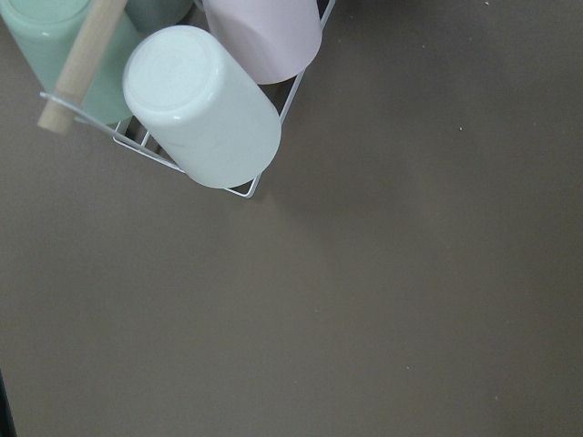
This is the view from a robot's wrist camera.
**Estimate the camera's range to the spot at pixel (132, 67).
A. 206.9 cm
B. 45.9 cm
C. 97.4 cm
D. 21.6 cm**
D.

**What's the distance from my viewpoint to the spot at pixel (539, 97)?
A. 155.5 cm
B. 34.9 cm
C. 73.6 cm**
B.

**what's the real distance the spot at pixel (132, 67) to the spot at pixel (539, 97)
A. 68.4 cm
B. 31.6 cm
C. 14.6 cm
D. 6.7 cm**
B.

